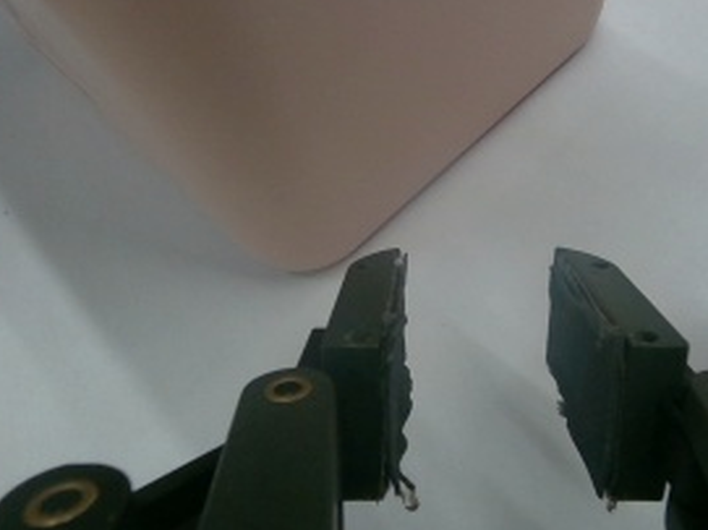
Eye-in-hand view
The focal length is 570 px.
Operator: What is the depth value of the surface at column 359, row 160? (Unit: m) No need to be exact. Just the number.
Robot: 0.14
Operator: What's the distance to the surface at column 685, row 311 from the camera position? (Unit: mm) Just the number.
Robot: 130
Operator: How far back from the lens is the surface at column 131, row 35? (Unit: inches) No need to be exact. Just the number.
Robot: 4
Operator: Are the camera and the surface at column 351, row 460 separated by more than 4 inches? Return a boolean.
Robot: False
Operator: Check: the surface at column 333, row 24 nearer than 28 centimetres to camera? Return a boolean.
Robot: True
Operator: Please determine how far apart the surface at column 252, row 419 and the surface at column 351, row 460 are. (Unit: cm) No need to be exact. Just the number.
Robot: 2
